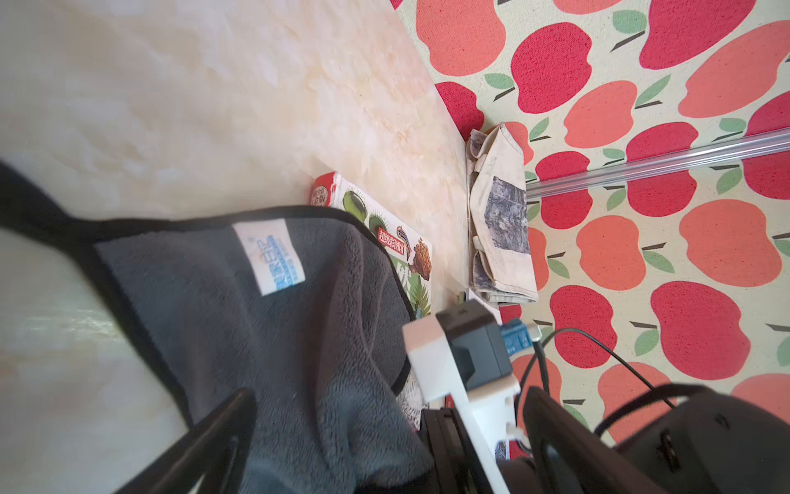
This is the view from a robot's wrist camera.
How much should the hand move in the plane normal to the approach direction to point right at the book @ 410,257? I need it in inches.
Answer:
0.9 in right, 2.4 in down
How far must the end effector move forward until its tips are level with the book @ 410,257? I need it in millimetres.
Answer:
~201 mm
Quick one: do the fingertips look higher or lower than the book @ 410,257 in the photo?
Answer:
lower
